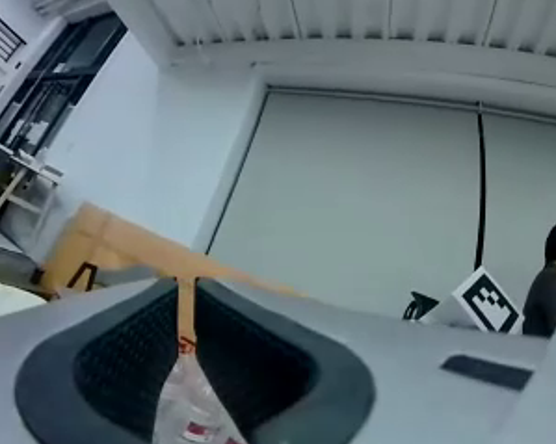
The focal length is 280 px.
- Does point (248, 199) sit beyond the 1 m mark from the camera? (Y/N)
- Y.
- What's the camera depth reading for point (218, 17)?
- 1.98 m.
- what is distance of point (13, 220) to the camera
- 2.06 m.
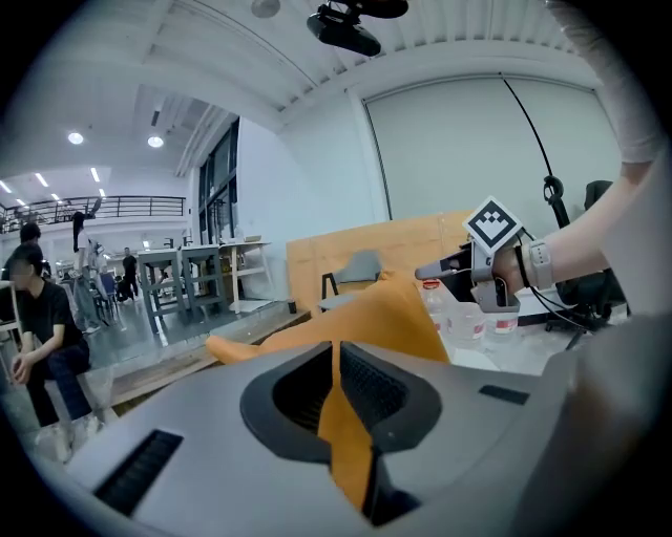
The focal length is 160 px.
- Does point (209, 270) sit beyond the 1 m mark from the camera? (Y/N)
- Y.
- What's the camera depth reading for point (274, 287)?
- 1.89 m.
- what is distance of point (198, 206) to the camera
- 4.45 m.
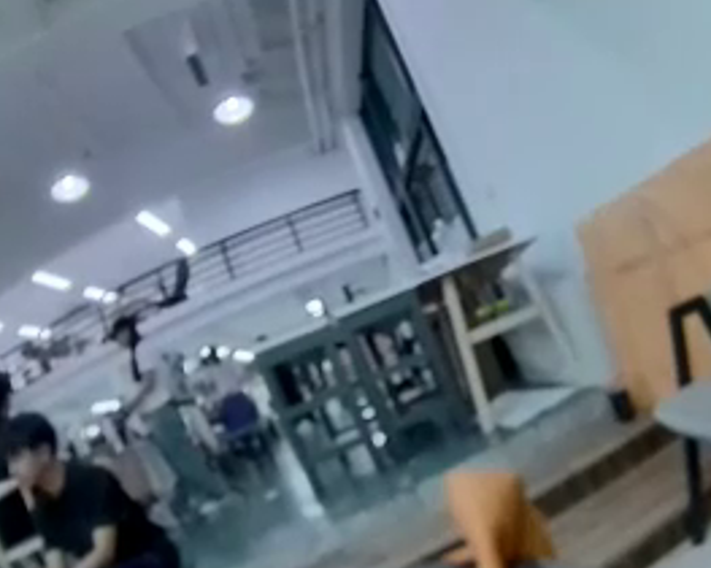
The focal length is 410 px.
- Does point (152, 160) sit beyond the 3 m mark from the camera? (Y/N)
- Y.
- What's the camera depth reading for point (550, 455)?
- 1.23 m.
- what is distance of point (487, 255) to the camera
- 1.67 m.
